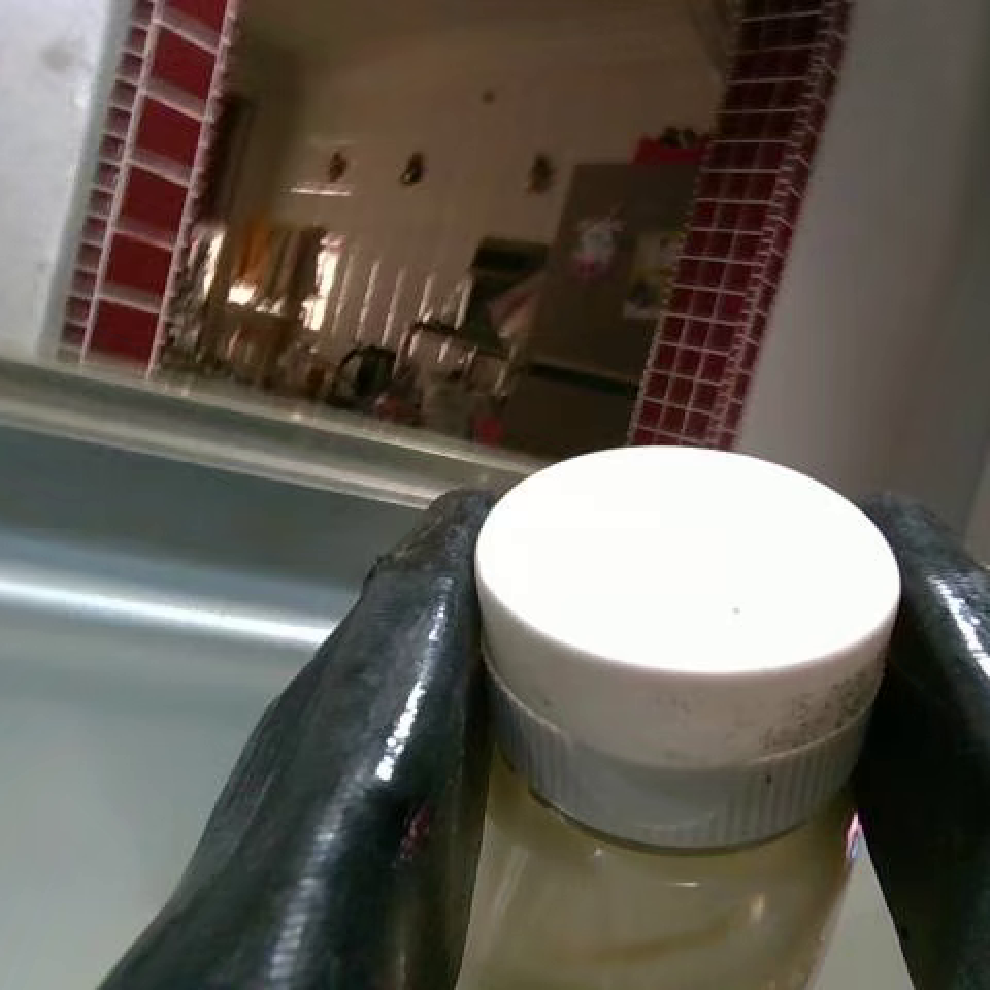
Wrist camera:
Prompt: is the bottle cap at (687, 603) over 2.1 cm wide
A. No
B. Yes
Response: B.

Prompt: What's the distance to the bottle cap at (687, 603) from the camera position?
A. 3.5 cm
B. 1.8 cm
C. 12.7 cm
D. 6.6 cm
Response: D.

